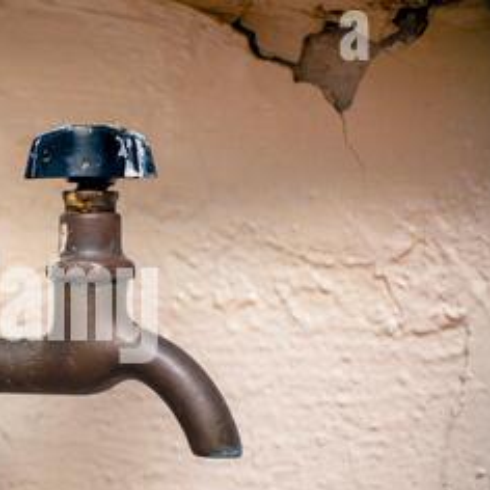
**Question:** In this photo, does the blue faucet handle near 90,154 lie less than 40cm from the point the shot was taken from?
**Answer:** no

